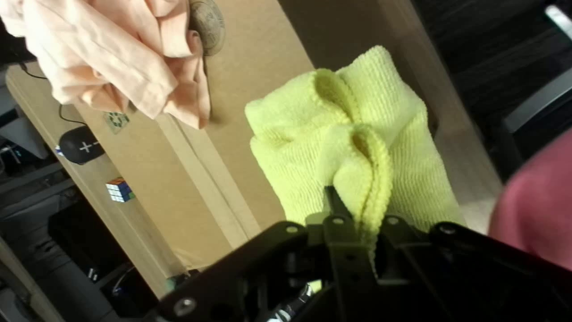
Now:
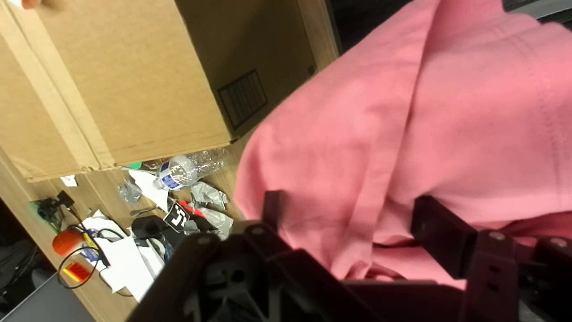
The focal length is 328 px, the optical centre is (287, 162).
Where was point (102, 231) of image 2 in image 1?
hidden
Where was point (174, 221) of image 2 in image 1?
hidden
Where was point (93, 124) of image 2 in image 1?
[250, 215]
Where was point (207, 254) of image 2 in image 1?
on the gripper
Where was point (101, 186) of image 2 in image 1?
hidden
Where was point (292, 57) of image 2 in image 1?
hidden
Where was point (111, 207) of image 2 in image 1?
hidden
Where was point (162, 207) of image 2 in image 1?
hidden
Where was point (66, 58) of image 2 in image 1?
[228, 162]
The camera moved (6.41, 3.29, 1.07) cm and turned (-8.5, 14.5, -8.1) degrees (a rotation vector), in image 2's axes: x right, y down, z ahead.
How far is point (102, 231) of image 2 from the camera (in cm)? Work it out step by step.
Match in image 1: hidden, so can't triangulate
Depth ≈ 94.9 cm
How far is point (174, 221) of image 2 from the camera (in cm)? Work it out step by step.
Match in image 1: hidden, so can't triangulate
Depth ≈ 77.9 cm
